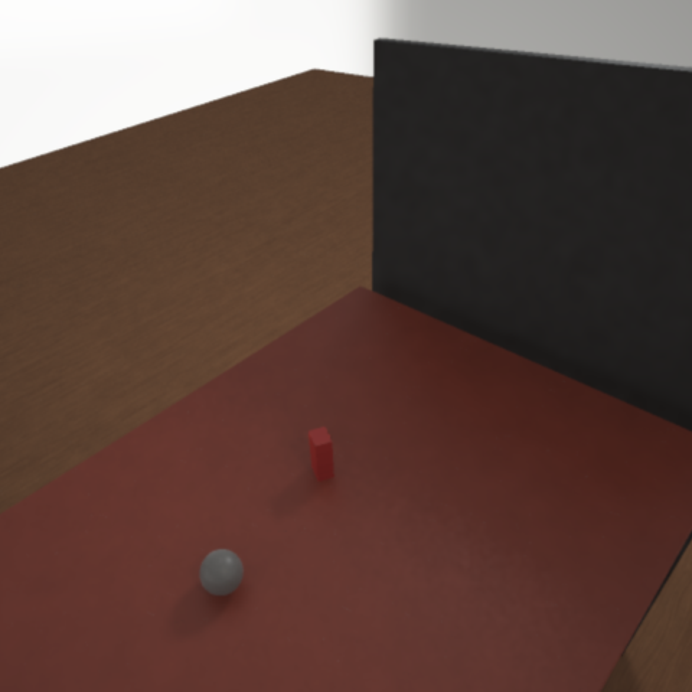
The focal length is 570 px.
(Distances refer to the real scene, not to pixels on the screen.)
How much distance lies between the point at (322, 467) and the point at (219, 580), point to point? 23.0 cm
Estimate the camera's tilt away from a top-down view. 52 deg
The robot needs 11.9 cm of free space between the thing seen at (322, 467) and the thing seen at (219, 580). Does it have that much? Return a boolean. true
